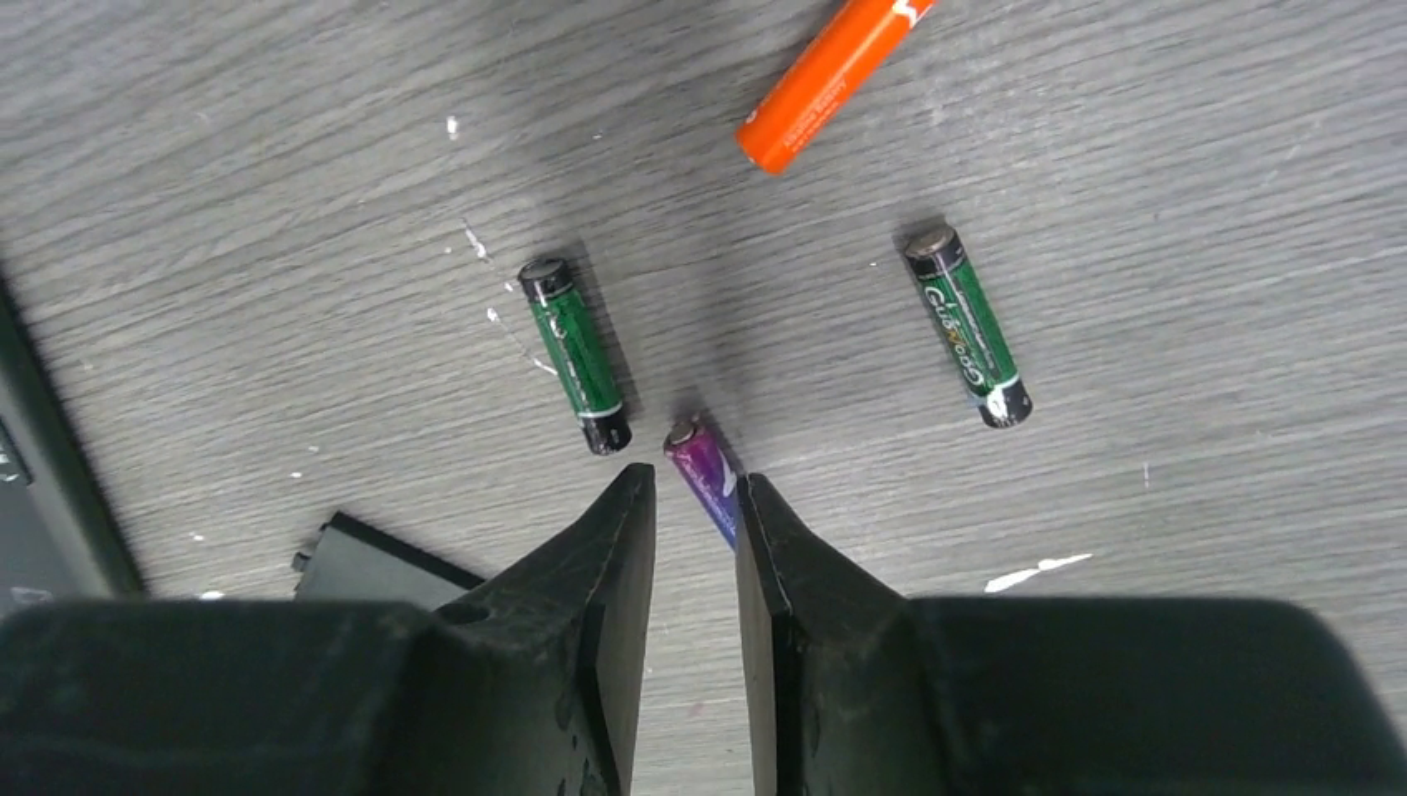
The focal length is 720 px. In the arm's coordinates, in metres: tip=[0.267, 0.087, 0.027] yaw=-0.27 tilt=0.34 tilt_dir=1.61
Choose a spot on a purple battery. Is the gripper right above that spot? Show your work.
Purple battery: at (691, 443)
Going straight down, the gripper lands at: (696, 464)
Gap right in the picture ≈ -0.001 m
Gap up in the picture ≈ 0.005 m
Picture right, in the arm's axes = (cos(yaw), sin(yaw)) = (cos(-0.27), sin(-0.27)) = (0.964, -0.267)
Picture up, in the arm's axes = (-sin(yaw), cos(yaw)) = (0.267, 0.964)
Move = gap right * picture right + gap up * picture up = -0.001 * (0.964, -0.267) + 0.005 * (0.267, 0.964) = (0.000, 0.005) m
Target = tip + move = (0.267, 0.087) + (0.000, 0.005) = (0.267, 0.092) m
Distance to move = sqrt(0.000^2 + 0.005^2) = 0.005 m
Lined up (within 0.02 m)? 0.005 < 0.02, so yes
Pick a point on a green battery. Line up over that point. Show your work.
Green battery: at (949, 289)
Going straight down, the gripper lands at: (696, 464)
Gap right in the picture ≈ 0.046 m
Gap up in the picture ≈ 0.043 m
Picture right, in the arm's axes = (cos(yaw), sin(yaw)) = (cos(-0.27), sin(-0.27)) = (0.964, -0.267)
Picture up, in the arm's axes = (-sin(yaw), cos(yaw)) = (0.267, 0.964)
Move = gap right * picture right + gap up * picture up = 0.046 * (0.964, -0.267) + 0.043 * (0.267, 0.964) = (0.056, 0.029) m
Target = tip + move = (0.267, 0.087) + (0.056, 0.029) = (0.323, 0.116) m
Distance to move = sqrt(0.056^2 + 0.029^2) = 0.063 m
Lined up before the move (within 0.02 m)? 0.063 >= 0.02, so no
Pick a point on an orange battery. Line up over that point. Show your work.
Orange battery: at (837, 58)
Going straight down, the gripper lands at: (696, 464)
Gap right in the picture ≈ 0.022 m
Gap up in the picture ≈ 0.081 m
Picture right, in the arm's axes = (cos(yaw), sin(yaw)) = (cos(-0.27), sin(-0.27)) = (0.964, -0.267)
Picture up, in the arm's axes = (-sin(yaw), cos(yaw)) = (0.267, 0.964)
Move = gap right * picture right + gap up * picture up = 0.022 * (0.964, -0.267) + 0.081 * (0.267, 0.964) = (0.043, 0.072) m
Target = tip + move = (0.267, 0.087) + (0.043, 0.072) = (0.310, 0.159) m
Distance to move = sqrt(0.043^2 + 0.072^2) = 0.084 m
Lined up before the move (within 0.02 m)? 0.084 >= 0.02, so no
